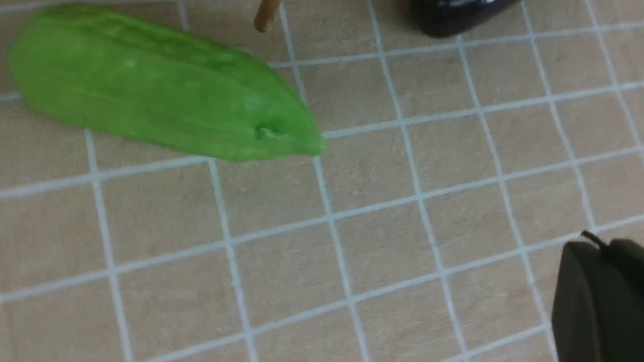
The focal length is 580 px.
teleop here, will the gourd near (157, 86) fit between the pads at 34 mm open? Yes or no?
No

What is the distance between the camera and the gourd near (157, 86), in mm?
227 mm

